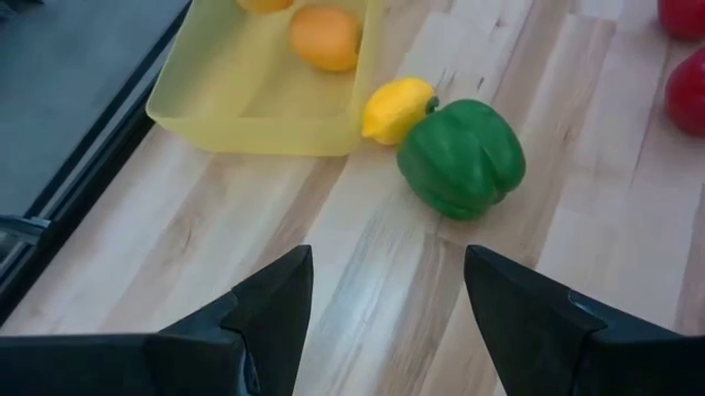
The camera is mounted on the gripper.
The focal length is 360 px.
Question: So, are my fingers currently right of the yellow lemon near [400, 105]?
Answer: no

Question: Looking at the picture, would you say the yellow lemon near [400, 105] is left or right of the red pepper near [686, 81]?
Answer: left

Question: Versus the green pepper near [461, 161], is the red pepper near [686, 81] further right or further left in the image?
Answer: right

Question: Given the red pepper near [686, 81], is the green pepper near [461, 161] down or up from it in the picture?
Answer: down

